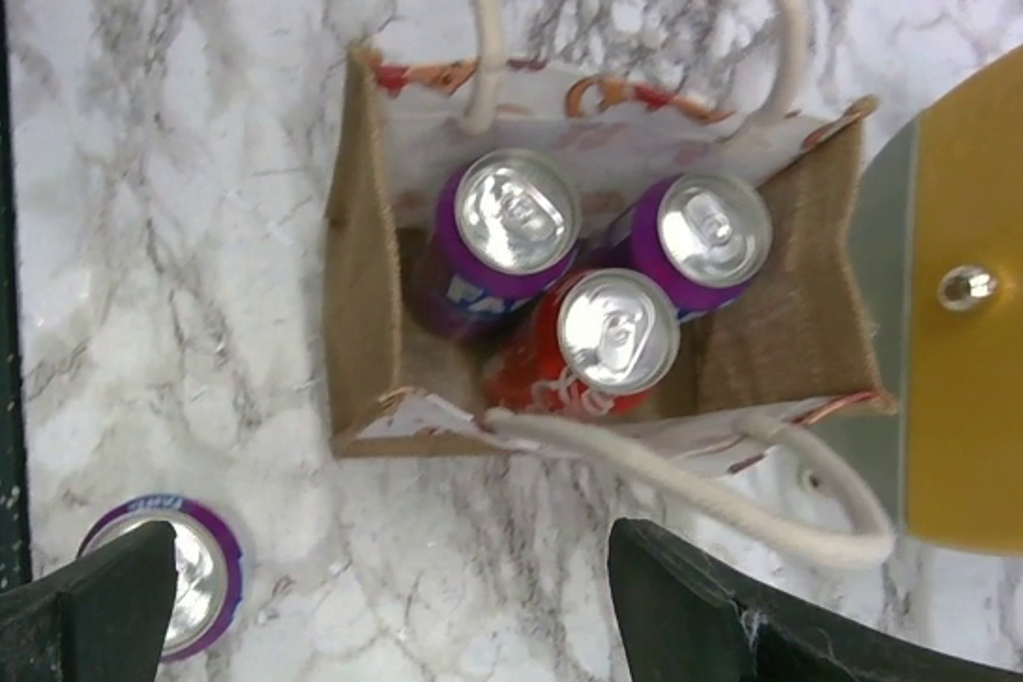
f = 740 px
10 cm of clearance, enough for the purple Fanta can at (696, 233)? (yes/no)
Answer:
Yes.
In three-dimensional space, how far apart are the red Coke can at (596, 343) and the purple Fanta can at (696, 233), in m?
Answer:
Approximately 0.071 m.
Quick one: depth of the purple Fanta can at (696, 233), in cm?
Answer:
Its depth is about 32.4 cm.
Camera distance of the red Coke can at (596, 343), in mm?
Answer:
About 310 mm from the camera.
